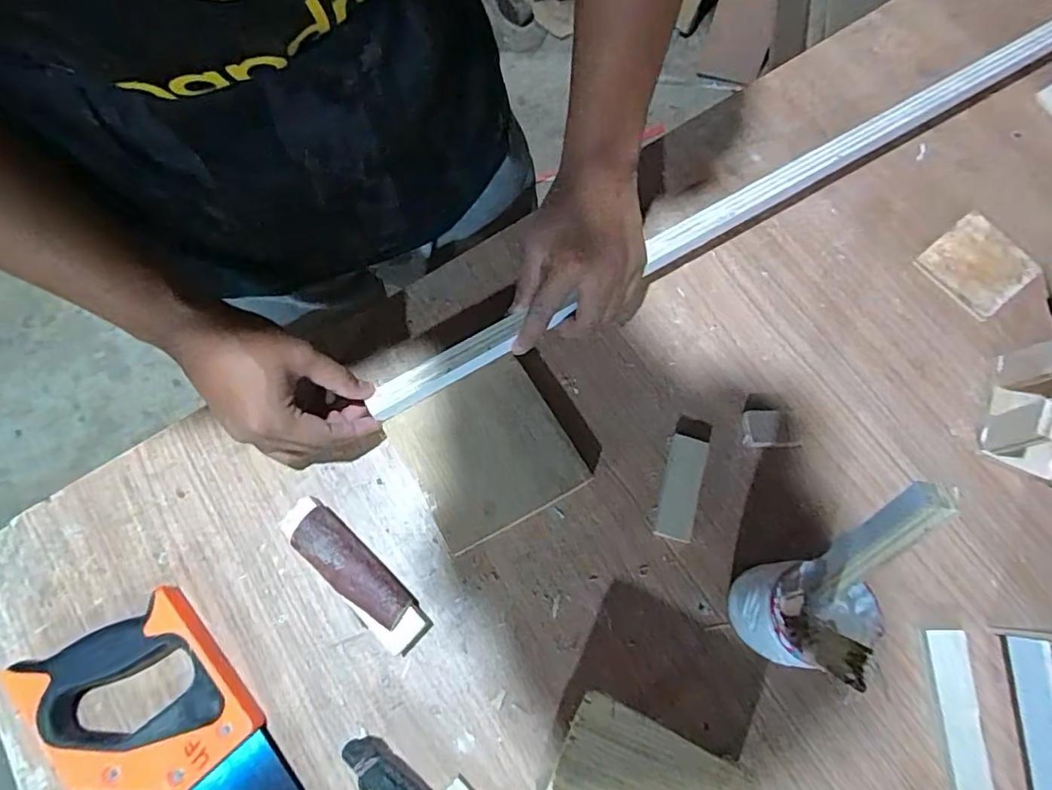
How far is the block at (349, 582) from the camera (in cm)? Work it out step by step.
Edges: (293, 506), (418, 641)
Real size ≈ 13.4 cm
Size in the image = √((418 - 293)² + (641 - 506)²) = 184 px
Focal length ≈ 580 px
Depth = focal length · real size / size in the image = 580 · 13.4 / 184 = 42.2 cm
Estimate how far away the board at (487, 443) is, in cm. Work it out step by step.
Edges: (421, 491), (555, 416)
Real size ≈ 12.1 cm
Size in the image = √((555 - 421)² + (491 - 416)²) = 154 px
Depth = focal length · real size / size in the image = 580 · 12.1 / 154 = 45.6 cm
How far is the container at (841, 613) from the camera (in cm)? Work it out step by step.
Edges: (729, 589), (878, 641)
Real size ≈ 10.1 cm
Size in the image = √((878 - 729)² + (641 - 589)²) = 158 px
Depth = focal length · real size / size in the image = 580 · 10.1 / 158 = 37.1 cm
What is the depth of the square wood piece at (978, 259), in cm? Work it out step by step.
Edges: (943, 234), (1013, 296)
Real size ≈ 8.1 cm
Size in the image = √((1013 - 943)² + (296 - 234)²) = 94 px
Depth = focal length · real size / size in the image = 580 · 8.1 / 94 = 50.0 cm
